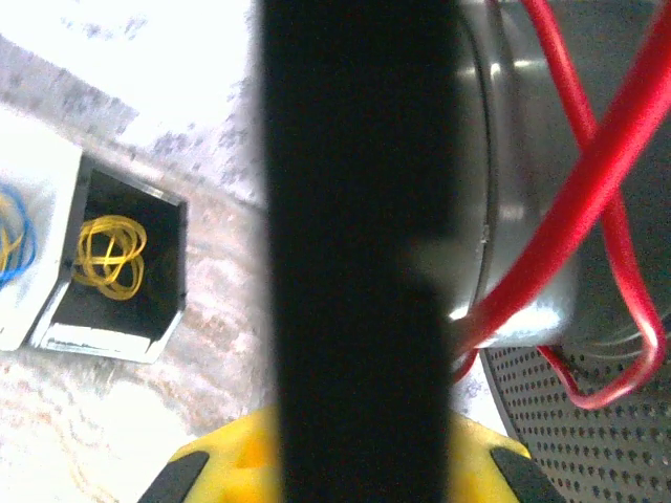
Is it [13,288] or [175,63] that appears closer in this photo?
[13,288]

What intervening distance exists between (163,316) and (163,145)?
0.264m

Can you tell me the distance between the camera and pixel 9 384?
13.44 inches

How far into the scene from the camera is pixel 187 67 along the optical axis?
46.8 centimetres

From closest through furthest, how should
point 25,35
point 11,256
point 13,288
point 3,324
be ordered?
point 3,324, point 13,288, point 11,256, point 25,35

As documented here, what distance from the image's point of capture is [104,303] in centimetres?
42.6

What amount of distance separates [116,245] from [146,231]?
40 mm

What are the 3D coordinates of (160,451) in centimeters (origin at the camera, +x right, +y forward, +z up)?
(-18.5, 42.0, -20.5)

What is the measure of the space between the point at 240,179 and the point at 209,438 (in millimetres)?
636

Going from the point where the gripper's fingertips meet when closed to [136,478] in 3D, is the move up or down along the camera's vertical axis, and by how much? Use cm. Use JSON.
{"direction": "down", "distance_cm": 18.2}

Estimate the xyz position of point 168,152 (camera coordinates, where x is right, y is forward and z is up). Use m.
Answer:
(-0.244, 0.580, 0.141)

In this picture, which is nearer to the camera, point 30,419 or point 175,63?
point 30,419

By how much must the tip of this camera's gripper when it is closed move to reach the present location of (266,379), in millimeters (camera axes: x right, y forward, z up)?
(-106, 487, -145)

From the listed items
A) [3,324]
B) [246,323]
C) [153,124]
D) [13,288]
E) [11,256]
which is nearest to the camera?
[3,324]

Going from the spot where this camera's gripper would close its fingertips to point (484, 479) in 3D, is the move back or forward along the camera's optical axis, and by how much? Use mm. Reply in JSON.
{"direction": "back", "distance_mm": 37}

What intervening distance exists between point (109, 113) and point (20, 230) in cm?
19.9

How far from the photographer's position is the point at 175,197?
1.544ft

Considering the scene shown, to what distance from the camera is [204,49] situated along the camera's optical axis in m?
0.454

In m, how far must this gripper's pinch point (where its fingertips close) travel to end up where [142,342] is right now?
0.374

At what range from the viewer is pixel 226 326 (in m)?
0.562

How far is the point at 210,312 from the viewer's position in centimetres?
54.7

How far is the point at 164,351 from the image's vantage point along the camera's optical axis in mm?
468

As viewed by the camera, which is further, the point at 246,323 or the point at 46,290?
the point at 246,323

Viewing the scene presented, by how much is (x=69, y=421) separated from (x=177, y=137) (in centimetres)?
36.5

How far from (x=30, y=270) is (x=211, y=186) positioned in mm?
344

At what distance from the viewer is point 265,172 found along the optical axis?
2.188ft

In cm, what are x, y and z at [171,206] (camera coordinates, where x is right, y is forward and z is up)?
(-19.2, 46.6, 5.1)
